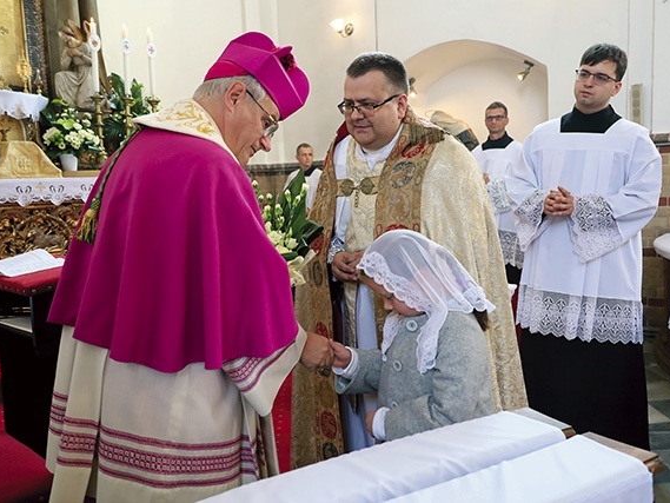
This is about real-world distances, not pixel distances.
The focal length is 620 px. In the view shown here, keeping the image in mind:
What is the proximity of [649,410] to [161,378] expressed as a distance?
382 cm

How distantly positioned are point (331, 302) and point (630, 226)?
177 centimetres

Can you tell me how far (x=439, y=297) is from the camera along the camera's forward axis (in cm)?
191

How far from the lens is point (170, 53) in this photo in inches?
347

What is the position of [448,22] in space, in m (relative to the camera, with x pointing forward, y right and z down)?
(8.08, 1.48, -2.99)

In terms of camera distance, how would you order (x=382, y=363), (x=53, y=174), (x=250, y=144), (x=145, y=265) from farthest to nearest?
(x=53, y=174) → (x=382, y=363) → (x=250, y=144) → (x=145, y=265)

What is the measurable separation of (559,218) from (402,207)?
4.59 ft

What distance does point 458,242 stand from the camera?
8.16 feet

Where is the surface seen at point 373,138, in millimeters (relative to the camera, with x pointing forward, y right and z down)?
(2588, 163, -474)

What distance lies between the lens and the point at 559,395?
11.8 feet

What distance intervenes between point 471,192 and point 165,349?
1487mm

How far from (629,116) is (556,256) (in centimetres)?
373

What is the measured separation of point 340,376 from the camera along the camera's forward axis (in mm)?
2178

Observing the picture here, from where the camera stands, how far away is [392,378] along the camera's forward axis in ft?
6.57

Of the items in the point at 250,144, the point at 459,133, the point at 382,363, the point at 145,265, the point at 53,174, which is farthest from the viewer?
the point at 459,133

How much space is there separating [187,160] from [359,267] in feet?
2.26

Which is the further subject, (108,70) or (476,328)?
(108,70)

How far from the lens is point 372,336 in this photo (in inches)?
102

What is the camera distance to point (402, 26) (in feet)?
27.8

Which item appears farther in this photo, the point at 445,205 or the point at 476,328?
the point at 445,205

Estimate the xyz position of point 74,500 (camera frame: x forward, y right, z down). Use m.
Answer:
(1.67, -0.71, 0.67)

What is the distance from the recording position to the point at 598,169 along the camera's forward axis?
347cm

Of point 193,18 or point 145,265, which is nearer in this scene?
point 145,265
